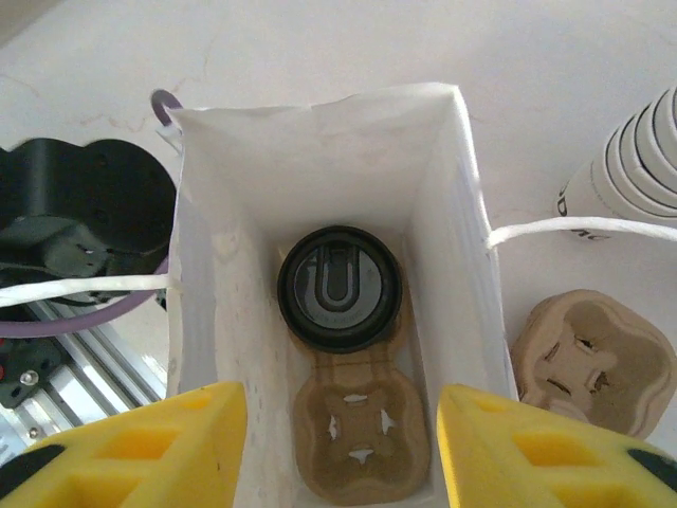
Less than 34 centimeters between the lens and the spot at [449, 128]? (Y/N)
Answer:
Y
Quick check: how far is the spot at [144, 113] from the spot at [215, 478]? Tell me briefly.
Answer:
Around 47.6 centimeters, point to point.
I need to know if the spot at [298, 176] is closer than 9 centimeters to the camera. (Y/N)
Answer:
N
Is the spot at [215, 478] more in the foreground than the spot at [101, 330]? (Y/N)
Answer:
Y
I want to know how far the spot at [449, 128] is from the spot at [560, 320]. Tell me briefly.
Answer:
21.6 centimeters or so.
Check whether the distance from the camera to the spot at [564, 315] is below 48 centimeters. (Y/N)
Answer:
Y
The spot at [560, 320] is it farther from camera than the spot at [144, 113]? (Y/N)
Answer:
N
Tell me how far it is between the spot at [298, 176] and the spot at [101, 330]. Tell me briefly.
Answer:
That's roughly 30.1 centimeters.
